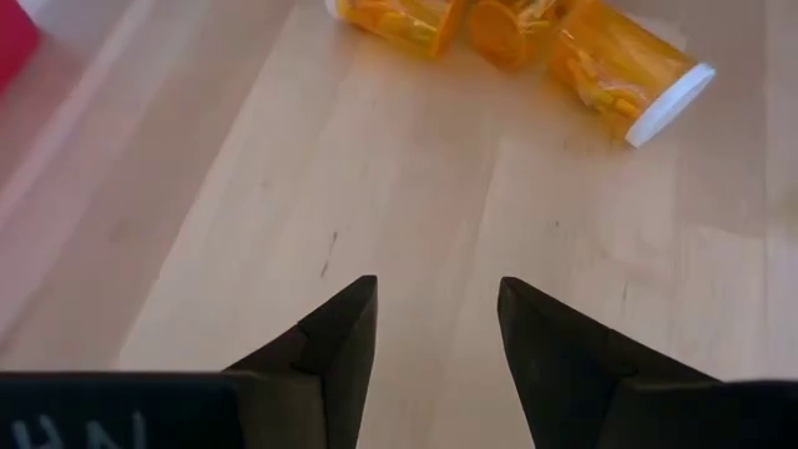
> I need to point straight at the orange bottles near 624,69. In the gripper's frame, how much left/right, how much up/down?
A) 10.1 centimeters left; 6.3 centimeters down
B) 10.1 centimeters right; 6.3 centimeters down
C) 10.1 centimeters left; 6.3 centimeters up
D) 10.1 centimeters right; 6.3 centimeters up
D) 10.1 centimeters right; 6.3 centimeters up
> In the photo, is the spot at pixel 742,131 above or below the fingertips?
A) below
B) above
B) above
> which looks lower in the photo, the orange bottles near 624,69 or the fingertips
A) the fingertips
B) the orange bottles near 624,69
A) the fingertips
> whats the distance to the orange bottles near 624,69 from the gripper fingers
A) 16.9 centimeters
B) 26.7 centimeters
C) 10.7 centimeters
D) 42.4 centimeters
A) 16.9 centimeters
